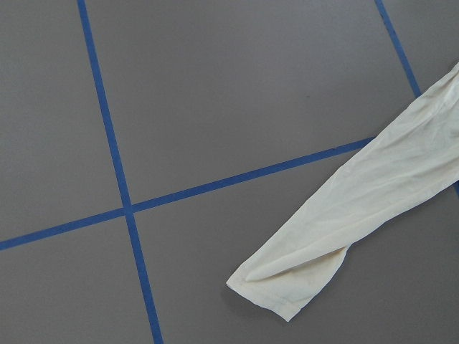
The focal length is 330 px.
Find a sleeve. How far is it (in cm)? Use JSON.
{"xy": [409, 164], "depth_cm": 41.7}
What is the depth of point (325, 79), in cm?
44.1
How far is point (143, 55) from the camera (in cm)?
44.1
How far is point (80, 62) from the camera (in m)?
0.436
